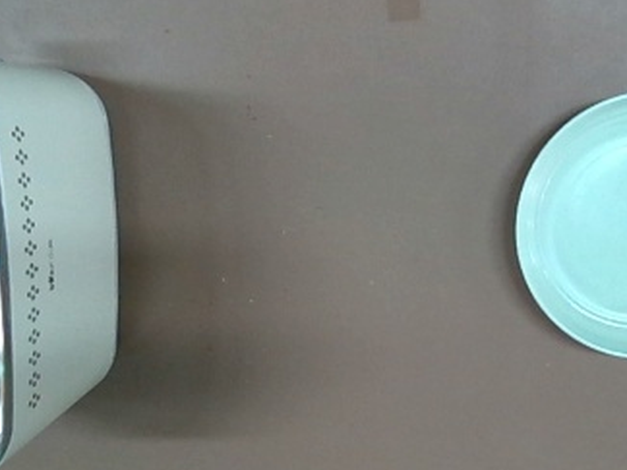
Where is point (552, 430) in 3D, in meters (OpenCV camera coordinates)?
(0.189, 0.154, 0.578)

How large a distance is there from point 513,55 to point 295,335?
0.271 metres

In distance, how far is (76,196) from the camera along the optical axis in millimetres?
505

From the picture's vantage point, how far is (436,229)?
56.6 cm

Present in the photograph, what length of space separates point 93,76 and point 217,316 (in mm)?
205

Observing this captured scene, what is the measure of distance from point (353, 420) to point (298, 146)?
0.220m

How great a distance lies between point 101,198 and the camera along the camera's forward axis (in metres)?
0.545

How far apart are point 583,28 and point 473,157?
0.125 metres

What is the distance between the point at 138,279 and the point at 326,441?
0.196 metres

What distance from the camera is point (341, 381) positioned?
594 mm

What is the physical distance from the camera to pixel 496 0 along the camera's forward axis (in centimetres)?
53.6

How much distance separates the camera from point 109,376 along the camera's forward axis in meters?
0.616

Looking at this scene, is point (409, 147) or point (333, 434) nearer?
point (409, 147)

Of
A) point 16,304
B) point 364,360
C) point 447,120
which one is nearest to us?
point 16,304

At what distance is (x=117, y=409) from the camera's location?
24.38 inches

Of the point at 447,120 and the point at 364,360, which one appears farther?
the point at 364,360

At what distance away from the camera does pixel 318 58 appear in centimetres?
55.8

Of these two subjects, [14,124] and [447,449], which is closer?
[14,124]

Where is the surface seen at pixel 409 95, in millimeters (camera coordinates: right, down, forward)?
(72, -104, 554)

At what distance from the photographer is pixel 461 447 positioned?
23.21 inches

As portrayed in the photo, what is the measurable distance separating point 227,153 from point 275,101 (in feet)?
0.178

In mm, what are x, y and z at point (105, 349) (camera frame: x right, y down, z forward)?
(-150, 83, 568)

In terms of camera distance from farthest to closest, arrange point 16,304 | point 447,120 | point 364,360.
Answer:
1. point 364,360
2. point 447,120
3. point 16,304
